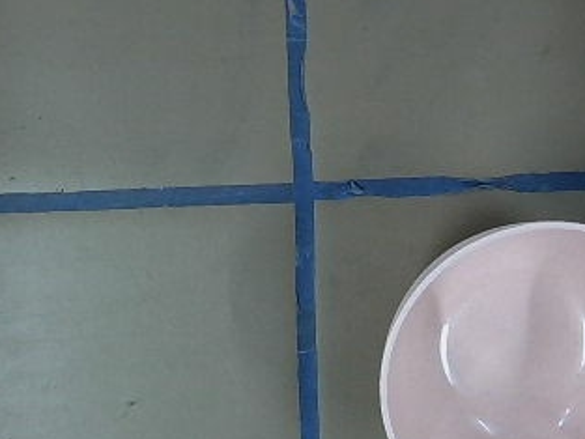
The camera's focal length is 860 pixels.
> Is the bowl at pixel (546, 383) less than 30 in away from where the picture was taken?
yes
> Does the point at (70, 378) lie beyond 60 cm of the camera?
no
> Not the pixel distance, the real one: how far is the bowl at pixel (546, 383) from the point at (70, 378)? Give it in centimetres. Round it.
Roughly 25 cm.
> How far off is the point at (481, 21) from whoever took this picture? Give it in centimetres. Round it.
Its depth is about 43 cm.
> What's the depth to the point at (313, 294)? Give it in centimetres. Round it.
Maybe 45 cm.
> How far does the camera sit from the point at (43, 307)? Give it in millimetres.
Somewhere near 447 mm.
